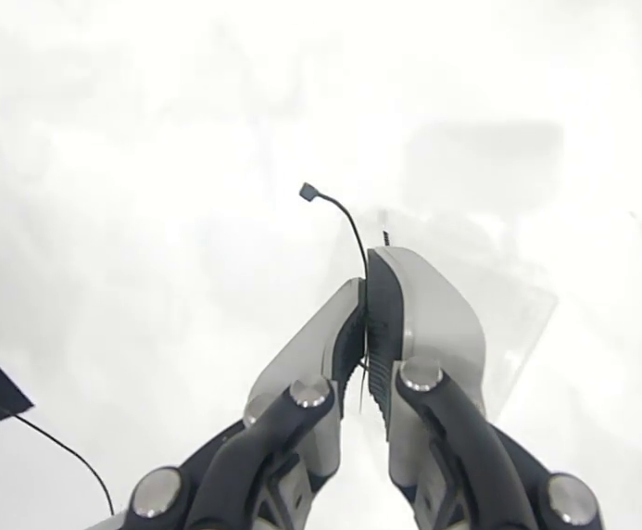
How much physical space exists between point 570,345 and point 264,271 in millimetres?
168

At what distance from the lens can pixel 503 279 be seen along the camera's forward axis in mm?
187

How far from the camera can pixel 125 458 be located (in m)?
0.352

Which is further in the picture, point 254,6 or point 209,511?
point 254,6

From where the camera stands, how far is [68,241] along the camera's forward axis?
33.1 cm

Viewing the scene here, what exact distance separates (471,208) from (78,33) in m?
0.271

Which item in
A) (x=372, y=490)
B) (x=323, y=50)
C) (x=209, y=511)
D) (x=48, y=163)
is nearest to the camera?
(x=209, y=511)

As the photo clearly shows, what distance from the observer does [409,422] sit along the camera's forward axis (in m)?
0.082

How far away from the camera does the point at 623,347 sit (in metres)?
0.167

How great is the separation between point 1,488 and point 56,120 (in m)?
2.164

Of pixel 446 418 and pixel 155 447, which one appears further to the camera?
pixel 155 447

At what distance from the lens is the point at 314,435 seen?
0.264ft

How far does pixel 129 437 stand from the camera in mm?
344

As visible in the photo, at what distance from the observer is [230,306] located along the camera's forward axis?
0.882 ft

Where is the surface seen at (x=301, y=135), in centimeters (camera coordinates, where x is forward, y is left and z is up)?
(22.4, 0.8, 6.8)

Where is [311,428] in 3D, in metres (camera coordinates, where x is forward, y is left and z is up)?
(0.079, 0.001, -0.032)

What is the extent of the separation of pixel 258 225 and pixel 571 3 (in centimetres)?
18.2
